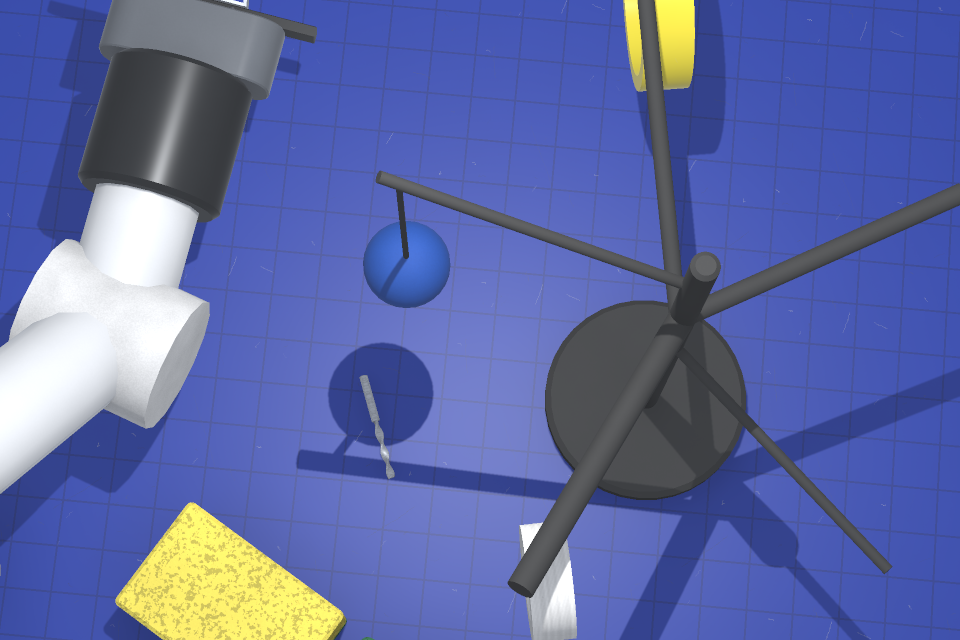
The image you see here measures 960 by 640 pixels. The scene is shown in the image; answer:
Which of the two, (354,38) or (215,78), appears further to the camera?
(354,38)

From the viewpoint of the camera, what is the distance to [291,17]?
1236 mm

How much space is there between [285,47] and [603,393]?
0.264 m

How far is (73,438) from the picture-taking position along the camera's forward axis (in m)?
1.185

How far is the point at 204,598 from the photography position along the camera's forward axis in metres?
1.129

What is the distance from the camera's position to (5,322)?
119.8cm

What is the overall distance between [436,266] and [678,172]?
26.6cm

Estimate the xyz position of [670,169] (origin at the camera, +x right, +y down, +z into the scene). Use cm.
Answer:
(8.7, -6.8, 100.6)

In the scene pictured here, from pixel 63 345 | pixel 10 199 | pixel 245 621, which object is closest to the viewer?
pixel 63 345

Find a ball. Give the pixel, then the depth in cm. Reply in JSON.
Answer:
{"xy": [410, 272], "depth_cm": 98.9}

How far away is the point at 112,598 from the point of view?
1.167m

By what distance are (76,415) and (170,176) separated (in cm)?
12.7

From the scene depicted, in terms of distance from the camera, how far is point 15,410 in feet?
3.329

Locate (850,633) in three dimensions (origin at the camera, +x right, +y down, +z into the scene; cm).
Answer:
(19.5, 16.5, 116.6)

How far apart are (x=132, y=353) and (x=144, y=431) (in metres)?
0.128

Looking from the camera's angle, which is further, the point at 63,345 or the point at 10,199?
the point at 10,199

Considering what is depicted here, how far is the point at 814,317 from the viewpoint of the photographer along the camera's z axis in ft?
3.944

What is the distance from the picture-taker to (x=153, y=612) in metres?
1.127
